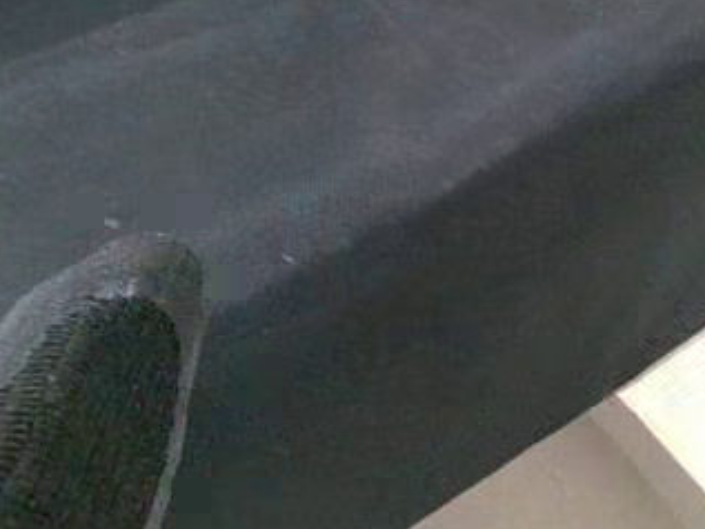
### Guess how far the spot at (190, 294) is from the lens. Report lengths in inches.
Somewhere near 3.7 inches.

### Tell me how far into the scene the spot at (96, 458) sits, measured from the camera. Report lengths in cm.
Roughly 7.5 centimeters from the viewpoint.

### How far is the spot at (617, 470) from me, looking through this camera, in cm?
It's about 90.3 centimeters away.

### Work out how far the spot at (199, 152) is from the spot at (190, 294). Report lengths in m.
I'd say 0.113 meters.

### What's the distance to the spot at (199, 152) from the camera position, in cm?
20.3 centimeters or so.

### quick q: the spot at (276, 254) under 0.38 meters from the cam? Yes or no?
yes

